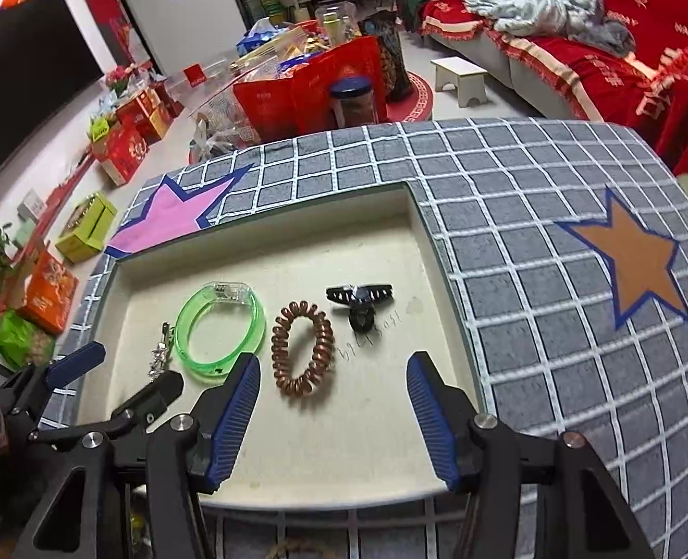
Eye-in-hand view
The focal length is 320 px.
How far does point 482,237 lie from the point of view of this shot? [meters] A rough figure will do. About 0.24 m.
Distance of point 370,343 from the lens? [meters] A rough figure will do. About 0.20 m.
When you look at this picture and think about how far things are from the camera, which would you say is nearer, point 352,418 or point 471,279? Point 352,418.
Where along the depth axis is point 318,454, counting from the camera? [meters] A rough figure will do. About 0.17 m.
